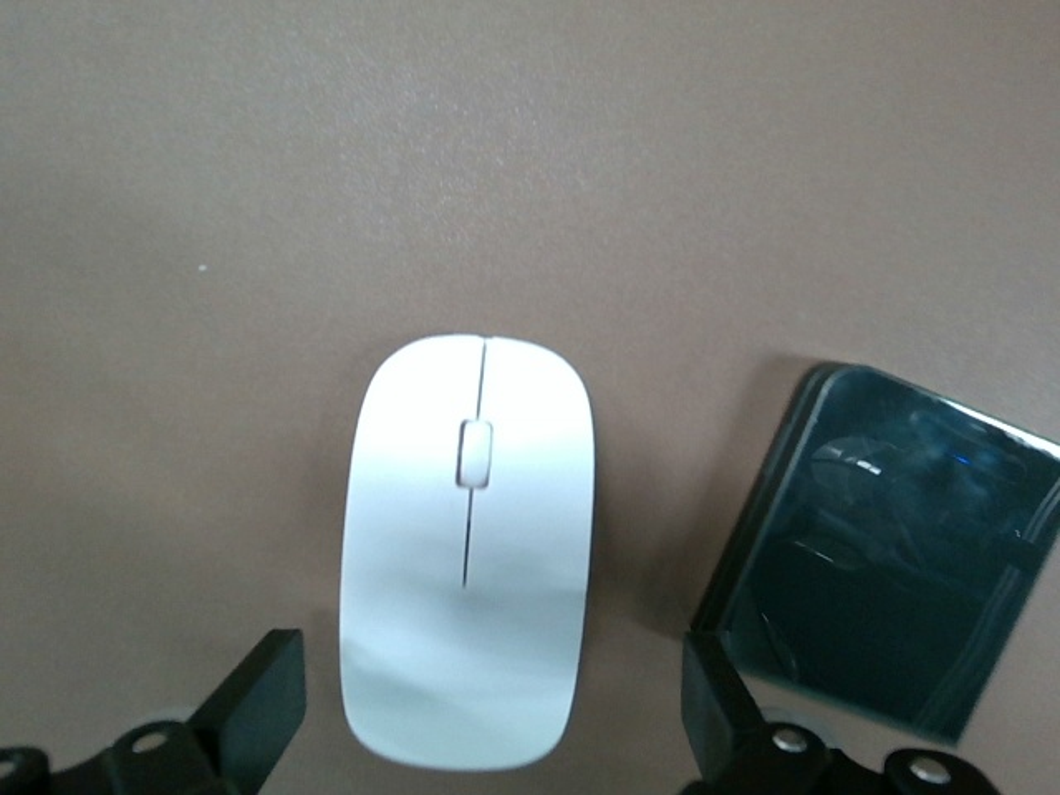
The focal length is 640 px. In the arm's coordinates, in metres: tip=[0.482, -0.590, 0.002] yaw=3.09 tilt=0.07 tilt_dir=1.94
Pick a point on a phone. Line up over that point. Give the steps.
Phone: at (886, 570)
Where the gripper would land: (495, 645)
Gap right in the picture ≈ 0.101 m
Gap up in the picture ≈ 0.016 m
Picture right, in the arm's axes = (cos(yaw), sin(yaw)) = (cos(3.09), sin(3.09)) = (-0.999, 0.052)
Picture up, in the arm's axes = (-sin(yaw), cos(yaw)) = (-0.052, -0.999)
Move = gap right · picture right + gap up · picture up = 0.101 · (-0.999, 0.052) + 0.016 · (-0.052, -0.999) = (-0.102, -0.011) m
New position = tip + move = (0.482, -0.590) + (-0.102, -0.011) = (0.380, -0.601) m
Distance to move = √((-0.102)² + (-0.011)²) = 0.103 m
Lined up to begin with (within 0.02 m)? 0.103 ≥ 0.02, so no
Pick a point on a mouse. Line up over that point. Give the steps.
Mouse: at (467, 547)
Where the gripper would land: (495, 645)
Gap right in the picture ≈ -0.006 m
Gap up in the picture ≈ 0.027 m
Picture right, in the arm's axes = (cos(yaw), sin(yaw)) = (cos(3.09), sin(3.09)) = (-0.999, 0.052)
Picture up, in the arm's axes = (-sin(yaw), cos(yaw)) = (-0.052, -0.999)
Move = gap right · picture right + gap up · picture up = -0.006 · (-0.999, 0.052) + 0.027 · (-0.052, -0.999) = (0.005, -0.027) m
New position = tip + move = (0.482, -0.590) + (0.005, -0.027) = (0.487, -0.617) m
Distance to move = √(0.005² + (-0.027)²) = 0.027 m
Lined up to begin with (within 0.02 m)? 0.027 ≥ 0.02, so no
